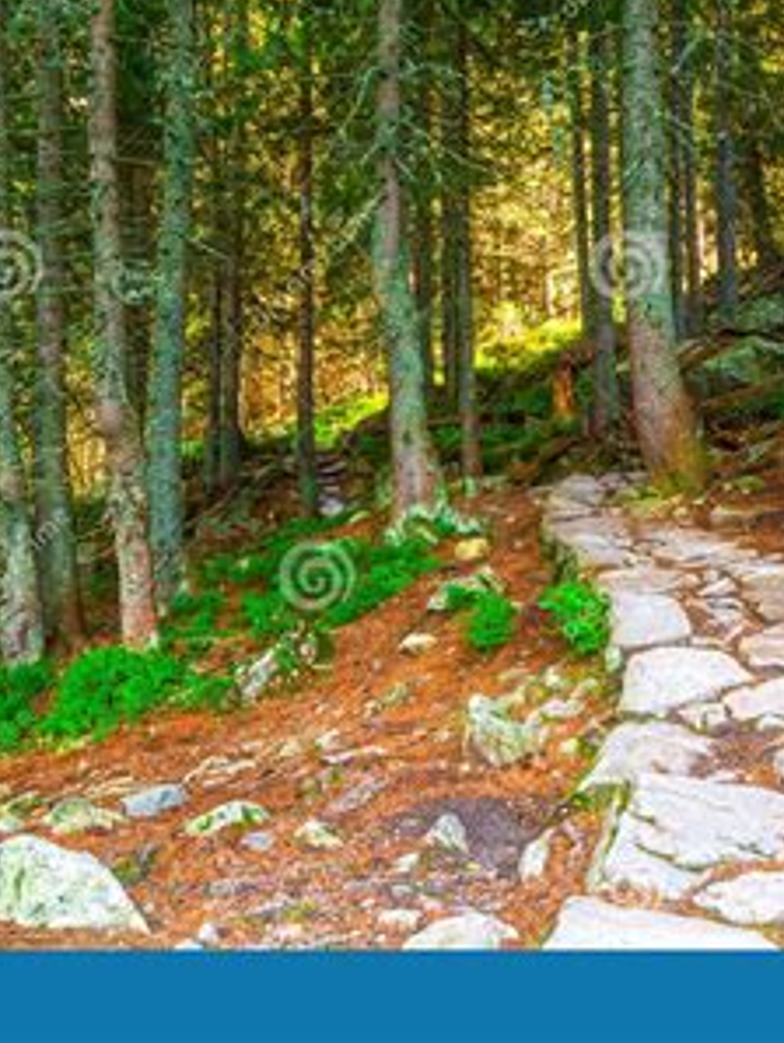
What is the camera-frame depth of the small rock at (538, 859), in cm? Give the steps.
Edge pixels: (545, 830), (531, 882)
Actual size across the line of sight ≈ 21.1 cm
Size in pixels = sqrt((545 - 531)^2 + (882 - 830)^2) = 54 px
Focal length ≈ 920 px
Depth = focal length * actual size / size in pixels = 920 * 21.1 / 54 = 359.5 cm
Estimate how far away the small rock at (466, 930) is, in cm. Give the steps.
Edge pixels: (408, 938), (517, 938)
Actual size across the line of sight ≈ 37.5 cm
Size in pixels = 517 - 408 = 109 px
Depth = focal length * actual size / size in pixels = 920 * 37.5 / 109 = 316.5 cm
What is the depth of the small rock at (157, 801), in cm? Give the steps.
Edge pixels: (123, 812), (185, 790)
Actual size across the line of sight ≈ 37.1 cm
Size in pixels = sqrt((185 - 123)^2 + (812 - 790)^2) = 66 px
Depth = focal length * actual size / size in pixels = 920 * 37.1 / 66 = 517.2 cm
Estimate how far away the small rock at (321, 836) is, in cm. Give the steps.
Edge pixels: (296, 828), (342, 845)
Actual size across the line of sight ≈ 22.7 cm
Size in pixels = sqrt((342 - 296)^2 + (845 - 828)^2) = 49 px
Depth = focal length * actual size / size in pixels = 920 * 22.7 / 49 = 426.2 cm
